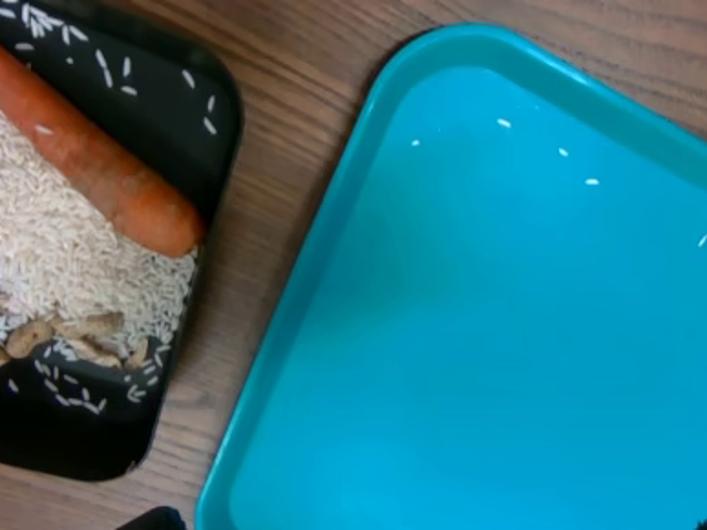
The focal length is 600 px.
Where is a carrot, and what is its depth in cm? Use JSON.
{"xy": [145, 209], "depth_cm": 23.0}
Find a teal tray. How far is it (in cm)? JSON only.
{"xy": [596, 353], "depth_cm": 31.7}
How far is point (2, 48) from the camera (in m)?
0.228
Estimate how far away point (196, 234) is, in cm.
23.9
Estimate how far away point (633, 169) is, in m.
0.287
